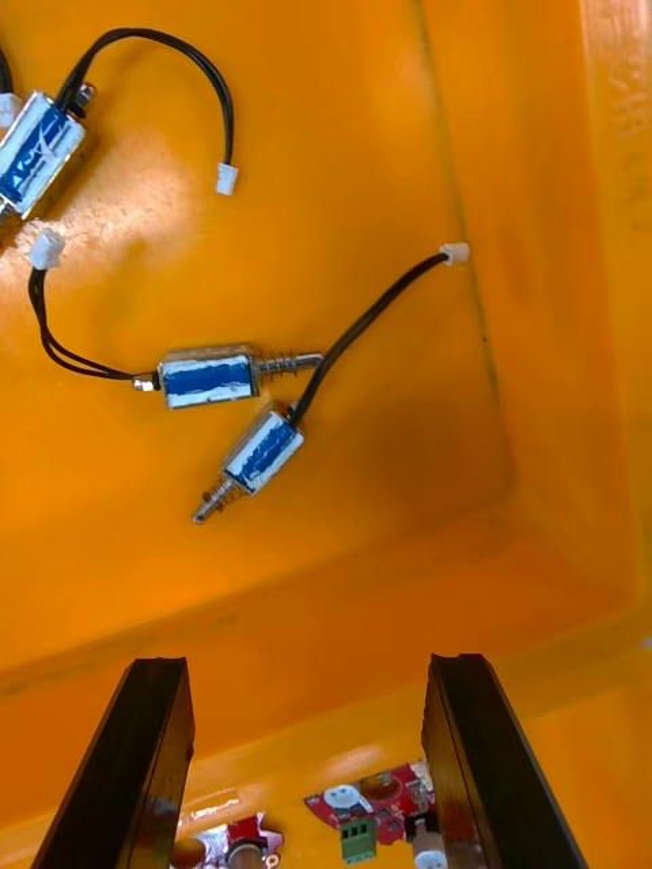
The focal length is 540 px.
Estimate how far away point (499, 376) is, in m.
0.195
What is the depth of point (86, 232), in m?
0.162
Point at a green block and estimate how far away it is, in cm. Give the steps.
Position in the image: (359, 839)
Opposite edges: (341, 843), (376, 839)
Size in pixels = sqrt((376 - 341)^2 + (843 - 839)^2) = 35 px
Actual size: about 1.7 cm
Depth = focal length * actual size / size in pixels = 540 * 1.7 / 35 = 26.2 cm
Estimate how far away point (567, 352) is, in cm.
14.7
